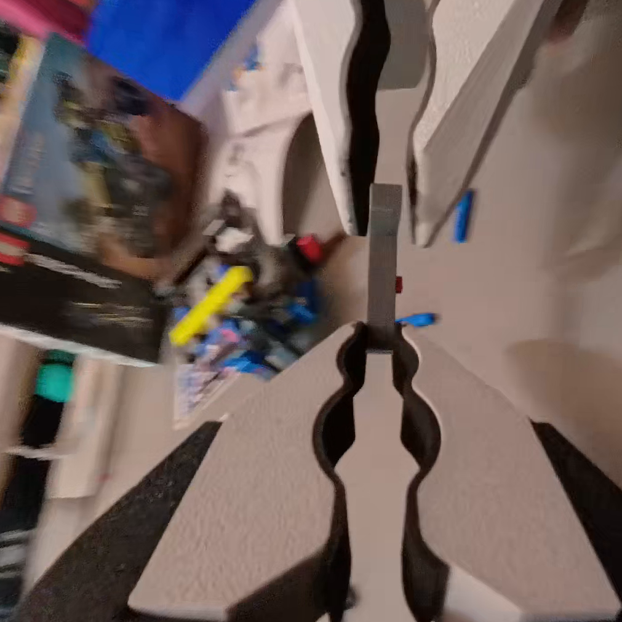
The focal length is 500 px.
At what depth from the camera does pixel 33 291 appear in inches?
15.81

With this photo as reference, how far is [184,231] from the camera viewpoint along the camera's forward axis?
49.1 cm

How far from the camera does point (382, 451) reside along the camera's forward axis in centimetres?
20.3

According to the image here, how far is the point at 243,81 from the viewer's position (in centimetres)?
47.0

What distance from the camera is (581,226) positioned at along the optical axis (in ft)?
0.54

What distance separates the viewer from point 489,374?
172mm

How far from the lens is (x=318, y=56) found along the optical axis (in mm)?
136

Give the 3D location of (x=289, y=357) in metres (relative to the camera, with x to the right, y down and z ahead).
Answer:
(-0.008, 0.025, 0.244)

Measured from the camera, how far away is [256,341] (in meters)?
0.24

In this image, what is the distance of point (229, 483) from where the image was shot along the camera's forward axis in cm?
8.2
